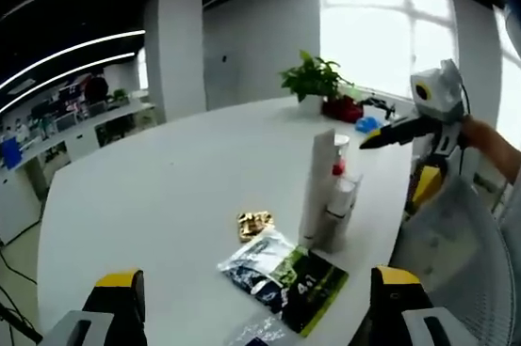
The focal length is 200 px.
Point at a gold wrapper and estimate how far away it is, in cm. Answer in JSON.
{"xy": [252, 222], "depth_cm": 35.4}
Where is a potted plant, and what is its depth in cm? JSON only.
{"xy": [314, 81], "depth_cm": 87.6}
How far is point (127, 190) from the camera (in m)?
0.461
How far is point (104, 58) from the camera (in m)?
2.697
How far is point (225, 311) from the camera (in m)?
0.216
